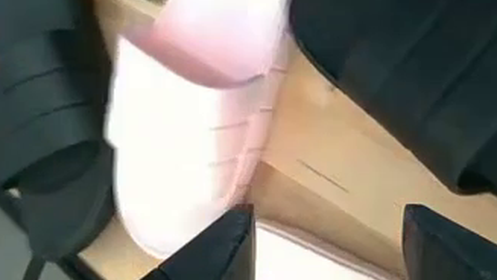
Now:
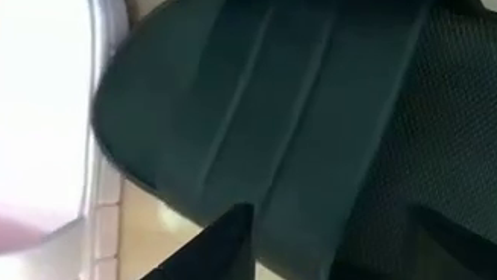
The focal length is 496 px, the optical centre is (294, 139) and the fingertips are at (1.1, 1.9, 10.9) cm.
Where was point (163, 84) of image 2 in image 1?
out of view
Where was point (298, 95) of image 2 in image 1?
[479, 39]
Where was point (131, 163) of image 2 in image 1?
[318, 53]
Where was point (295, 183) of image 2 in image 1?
[458, 104]
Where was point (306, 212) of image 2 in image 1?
[459, 126]
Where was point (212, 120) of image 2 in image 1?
[400, 37]
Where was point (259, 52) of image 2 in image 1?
out of view
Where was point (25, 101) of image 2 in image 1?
out of view
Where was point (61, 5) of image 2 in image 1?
out of view
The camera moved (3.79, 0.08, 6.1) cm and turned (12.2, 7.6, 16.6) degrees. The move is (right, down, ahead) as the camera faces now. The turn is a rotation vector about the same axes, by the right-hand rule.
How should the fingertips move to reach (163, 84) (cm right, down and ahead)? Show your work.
In image 1: out of view, so can't triangulate
Depth by eye: about 20.0 cm
Right of the camera = (x - centre x) * depth / focal length = (163 - 294) * 20.0 / 496 = -5.3 cm
Down from the camera = (y - centre y) * depth / focal length = (84 - 139) * 20.0 / 496 = -2.2 cm
Offset = (right, down, depth) - fingertips = (-5.3, -2.2, 20.0) - (1.1, 1.9, 10.9) = (-6.4, -4.1, 9.1) cm
Between the fingers? no
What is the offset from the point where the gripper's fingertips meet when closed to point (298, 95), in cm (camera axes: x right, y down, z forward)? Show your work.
In image 1: (479, 39)
Lens distortion: small
With the camera's turn undone = (479, 39) rotated by (-12.2, -7.6, -16.6) degrees = (385, 110)
Shift in x = 385 - 298 = 87 px
Pixels from centre = 385 - 294 = 91 px
Depth = (focal length * move right - pixels from centre * move ahead) / shift = (496 * 3.79 - 91 * 6.1) / 87 = (1879.84 - 555.1) / 87 = 1324.74 / 87 = 15.2 cm
Right of the camera = (x - centre x) * depth / focal length = (298 - 294) * 15.2 / 496 = 0.1 cm
Down from the camera = (y - centre y) * depth / focal length = (95 - 139) * 15.2 / 496 = -1.3 cm
Offset = (right, down, depth) - fingertips = (0.1, -1.3, 15.2) - (1.1, 1.9, 10.9) = (-1.0, -3.2, 4.3) cm
Between the fingers? no
